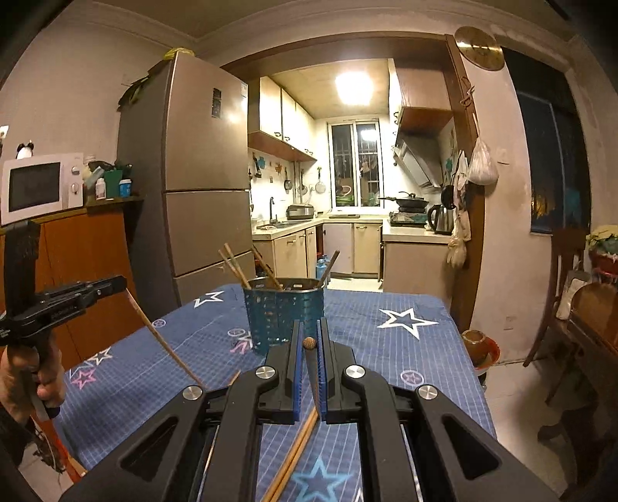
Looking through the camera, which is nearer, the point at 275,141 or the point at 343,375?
the point at 343,375

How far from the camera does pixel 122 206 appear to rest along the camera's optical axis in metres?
0.811

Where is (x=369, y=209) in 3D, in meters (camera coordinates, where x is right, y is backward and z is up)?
(0.901, -3.363, 0.782)

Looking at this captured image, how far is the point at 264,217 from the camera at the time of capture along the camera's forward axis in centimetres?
267.5

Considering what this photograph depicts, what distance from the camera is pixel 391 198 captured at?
2079 millimetres

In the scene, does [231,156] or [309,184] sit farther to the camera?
[309,184]

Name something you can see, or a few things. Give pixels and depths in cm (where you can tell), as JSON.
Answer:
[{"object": "fridge", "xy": [201, 185], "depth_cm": 95.2}, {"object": "dark chair", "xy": [557, 283]}, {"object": "microwave", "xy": [39, 185]}]

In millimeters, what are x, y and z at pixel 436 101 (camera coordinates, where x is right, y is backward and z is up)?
(858, -1143, 1080)

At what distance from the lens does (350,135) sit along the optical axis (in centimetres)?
317.3

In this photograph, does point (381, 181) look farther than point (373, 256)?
Yes

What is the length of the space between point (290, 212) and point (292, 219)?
99 millimetres

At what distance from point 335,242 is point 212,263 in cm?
218.3

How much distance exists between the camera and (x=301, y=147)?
262.5 cm

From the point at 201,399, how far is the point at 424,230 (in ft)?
6.093

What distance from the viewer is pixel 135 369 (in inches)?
14.03

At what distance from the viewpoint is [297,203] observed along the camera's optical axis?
349.5 cm

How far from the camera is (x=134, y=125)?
83.5 cm

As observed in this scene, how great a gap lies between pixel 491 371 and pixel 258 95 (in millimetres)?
2677
